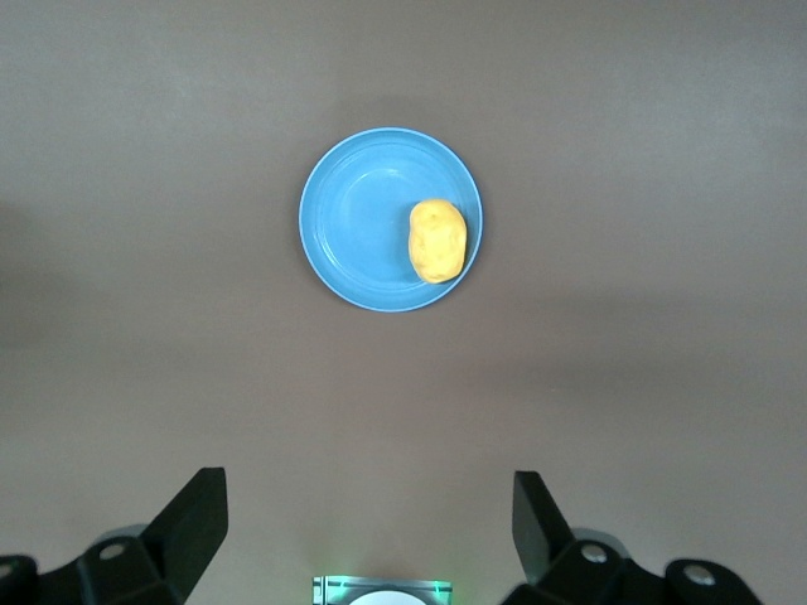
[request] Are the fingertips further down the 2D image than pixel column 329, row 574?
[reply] No.
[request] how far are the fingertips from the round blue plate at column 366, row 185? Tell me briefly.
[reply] Looks like 427 mm.
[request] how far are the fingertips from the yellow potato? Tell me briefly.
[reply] Looks like 371 mm.
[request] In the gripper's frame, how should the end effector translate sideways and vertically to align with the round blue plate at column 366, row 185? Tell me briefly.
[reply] Shift 30 mm left and 147 mm up.
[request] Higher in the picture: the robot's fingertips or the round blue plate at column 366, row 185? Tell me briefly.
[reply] In the picture, the round blue plate at column 366, row 185 appears higher than the robot's fingertips.
